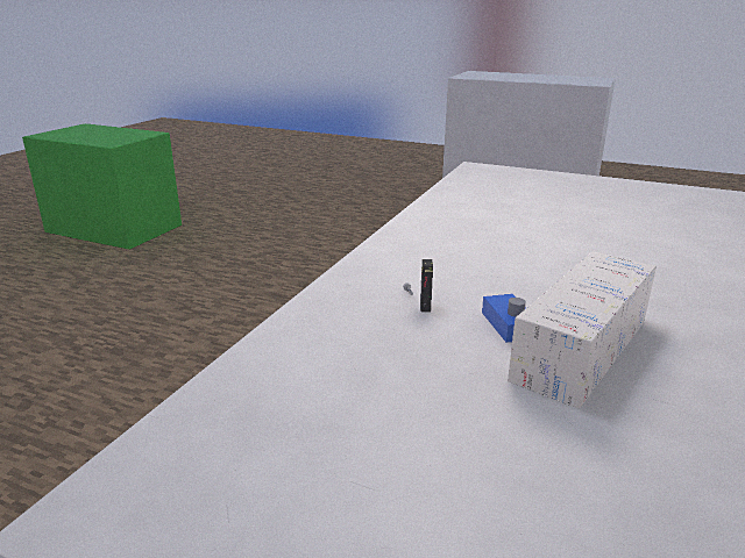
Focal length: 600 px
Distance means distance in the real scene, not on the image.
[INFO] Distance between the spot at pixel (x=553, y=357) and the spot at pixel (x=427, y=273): 184mm
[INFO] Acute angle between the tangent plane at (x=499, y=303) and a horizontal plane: 1°
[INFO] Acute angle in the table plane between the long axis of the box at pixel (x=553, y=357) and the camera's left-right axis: 52°
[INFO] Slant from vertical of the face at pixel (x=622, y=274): 90°
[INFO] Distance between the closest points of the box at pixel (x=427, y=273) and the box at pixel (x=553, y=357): 128mm
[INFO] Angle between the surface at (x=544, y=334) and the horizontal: 89°
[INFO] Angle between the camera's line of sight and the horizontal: 25°
